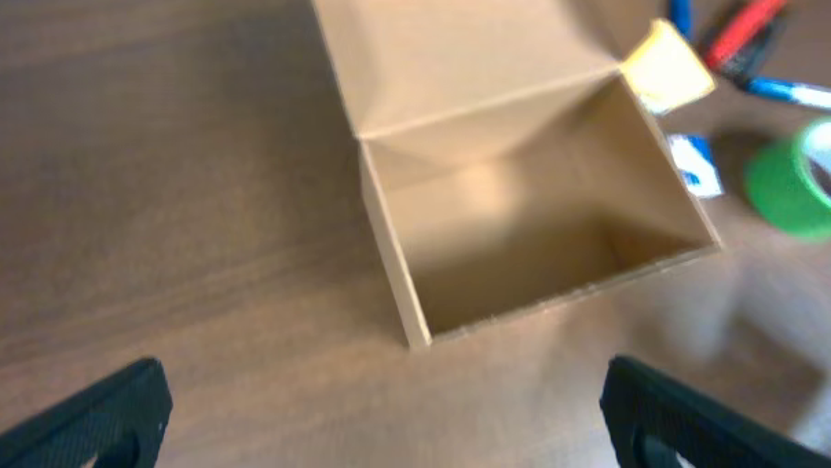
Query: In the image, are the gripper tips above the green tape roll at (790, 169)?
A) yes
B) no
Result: B
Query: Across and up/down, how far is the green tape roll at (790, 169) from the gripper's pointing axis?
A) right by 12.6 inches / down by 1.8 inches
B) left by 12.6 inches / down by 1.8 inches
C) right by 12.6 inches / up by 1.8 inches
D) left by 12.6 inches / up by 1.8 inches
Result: A
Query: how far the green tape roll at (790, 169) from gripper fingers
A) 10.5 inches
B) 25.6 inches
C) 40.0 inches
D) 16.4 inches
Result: D
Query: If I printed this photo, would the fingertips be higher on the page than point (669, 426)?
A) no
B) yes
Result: B
